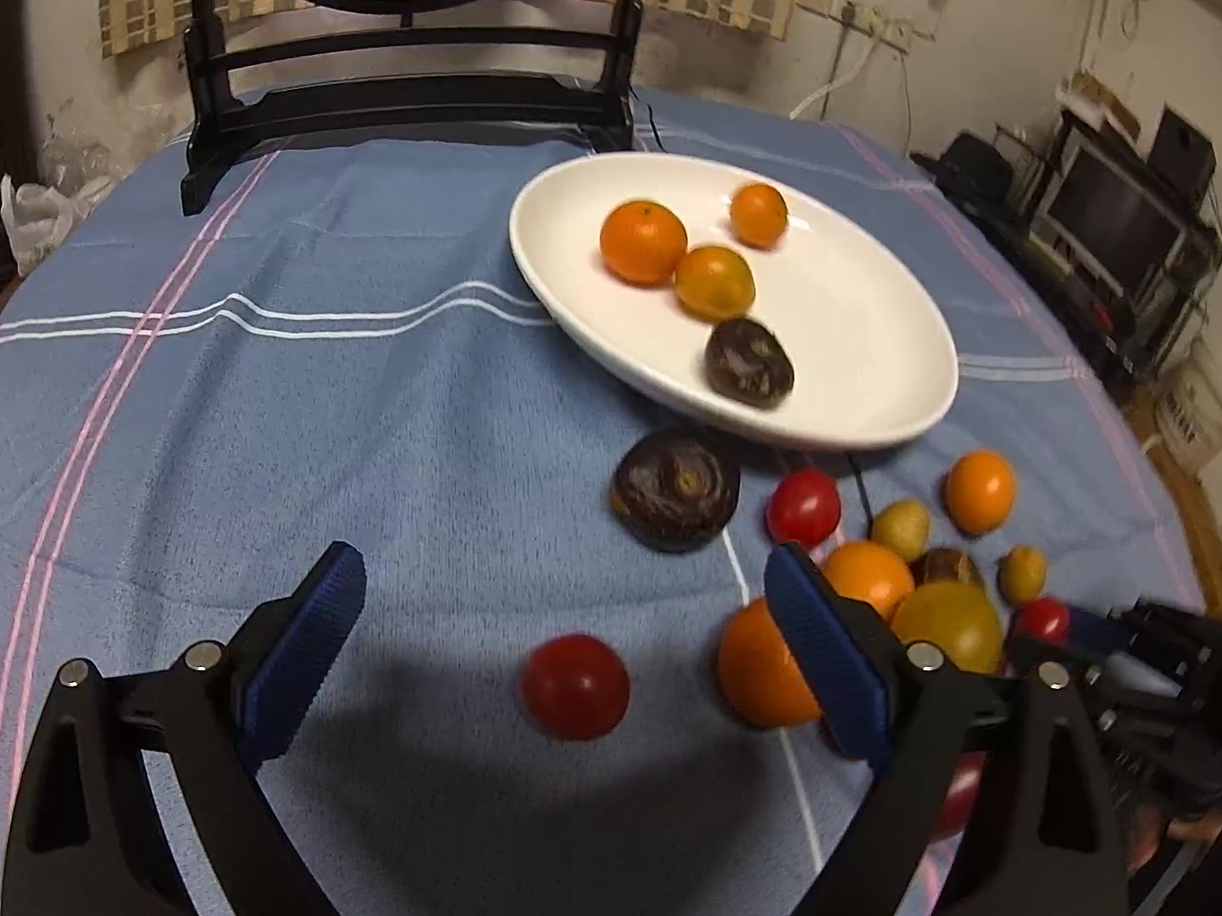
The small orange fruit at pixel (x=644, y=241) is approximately 42 millimetres in width.
